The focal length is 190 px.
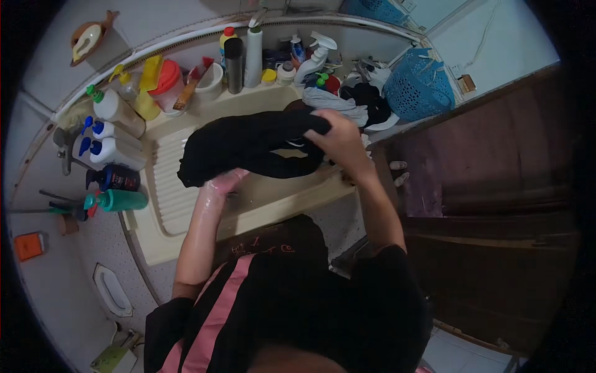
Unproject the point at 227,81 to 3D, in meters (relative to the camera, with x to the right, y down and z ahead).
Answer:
(-0.221, -0.335, 0.539)

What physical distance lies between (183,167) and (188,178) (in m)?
0.03

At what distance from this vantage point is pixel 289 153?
1.253 ft

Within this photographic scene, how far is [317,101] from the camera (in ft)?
1.80

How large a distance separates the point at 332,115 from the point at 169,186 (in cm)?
55.1

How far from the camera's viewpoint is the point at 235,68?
48.1cm

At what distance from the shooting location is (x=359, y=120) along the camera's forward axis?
2.035 ft

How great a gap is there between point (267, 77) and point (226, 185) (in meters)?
0.45

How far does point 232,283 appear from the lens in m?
0.26

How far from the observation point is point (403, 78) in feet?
2.09

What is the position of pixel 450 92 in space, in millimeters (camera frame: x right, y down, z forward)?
(783, -450, 632)

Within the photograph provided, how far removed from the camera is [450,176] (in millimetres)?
1804

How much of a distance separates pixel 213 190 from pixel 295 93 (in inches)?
19.66

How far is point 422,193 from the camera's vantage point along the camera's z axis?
66.54 inches

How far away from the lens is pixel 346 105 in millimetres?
572

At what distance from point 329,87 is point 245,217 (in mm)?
549

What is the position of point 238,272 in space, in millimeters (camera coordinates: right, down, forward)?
(-94, 150, 285)

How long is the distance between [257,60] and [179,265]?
1.927 ft
